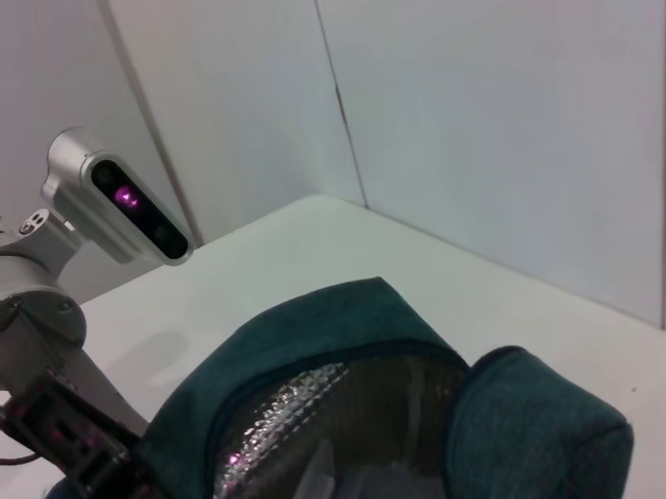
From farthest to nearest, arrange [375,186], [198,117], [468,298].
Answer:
[198,117] > [375,186] > [468,298]

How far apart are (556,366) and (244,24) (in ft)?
1.86

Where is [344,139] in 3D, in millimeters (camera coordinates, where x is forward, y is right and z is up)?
(741, 6, 132)

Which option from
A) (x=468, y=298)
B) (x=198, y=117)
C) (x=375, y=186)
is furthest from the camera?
(x=198, y=117)

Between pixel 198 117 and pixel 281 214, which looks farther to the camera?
pixel 198 117

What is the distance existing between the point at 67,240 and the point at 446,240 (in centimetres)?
37.4

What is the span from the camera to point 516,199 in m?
0.55

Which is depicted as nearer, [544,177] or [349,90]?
[544,177]

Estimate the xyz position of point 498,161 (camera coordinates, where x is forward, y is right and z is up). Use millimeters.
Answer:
(548, 138, 78)

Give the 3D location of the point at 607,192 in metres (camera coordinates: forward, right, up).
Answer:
(0.473, 0.199, 0.044)

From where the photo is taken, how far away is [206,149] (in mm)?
1174

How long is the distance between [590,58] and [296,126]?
45.5 cm

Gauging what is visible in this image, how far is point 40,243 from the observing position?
0.46m

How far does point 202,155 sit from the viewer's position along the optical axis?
3.971ft

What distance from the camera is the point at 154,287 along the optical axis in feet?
2.50

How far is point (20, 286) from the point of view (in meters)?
0.41

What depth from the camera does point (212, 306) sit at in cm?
69.3

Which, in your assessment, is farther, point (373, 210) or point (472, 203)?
point (373, 210)

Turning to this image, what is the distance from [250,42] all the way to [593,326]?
0.55 metres

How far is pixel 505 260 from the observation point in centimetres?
60.3

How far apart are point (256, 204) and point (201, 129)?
180mm

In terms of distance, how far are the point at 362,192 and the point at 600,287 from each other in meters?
0.33

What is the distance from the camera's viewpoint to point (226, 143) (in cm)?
106.6
